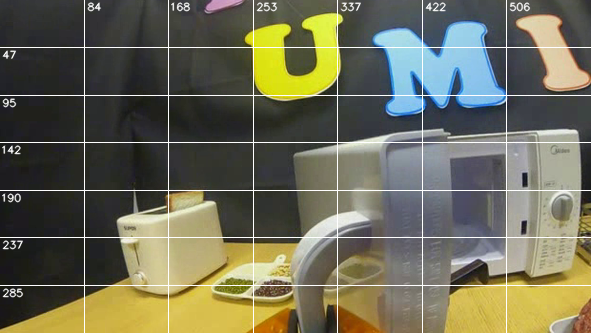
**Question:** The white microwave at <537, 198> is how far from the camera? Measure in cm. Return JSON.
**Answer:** {"result_cm": 30.9}

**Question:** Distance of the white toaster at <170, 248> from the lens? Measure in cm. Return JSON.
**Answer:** {"result_cm": 49.3}

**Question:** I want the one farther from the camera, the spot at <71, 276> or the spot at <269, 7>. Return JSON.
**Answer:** {"result": "spot at <269, 7>"}

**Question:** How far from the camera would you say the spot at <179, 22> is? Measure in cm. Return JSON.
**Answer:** {"result_cm": 98.5}

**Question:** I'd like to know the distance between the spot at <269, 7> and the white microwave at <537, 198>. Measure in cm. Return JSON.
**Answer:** {"result_cm": 99.3}

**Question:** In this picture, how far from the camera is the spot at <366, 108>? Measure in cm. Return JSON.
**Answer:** {"result_cm": 81.4}

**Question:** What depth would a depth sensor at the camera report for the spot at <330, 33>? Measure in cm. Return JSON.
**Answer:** {"result_cm": 86.3}

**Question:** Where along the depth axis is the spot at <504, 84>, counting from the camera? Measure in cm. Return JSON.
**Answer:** {"result_cm": 68.3}

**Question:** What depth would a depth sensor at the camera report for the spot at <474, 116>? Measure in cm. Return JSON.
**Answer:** {"result_cm": 71.5}

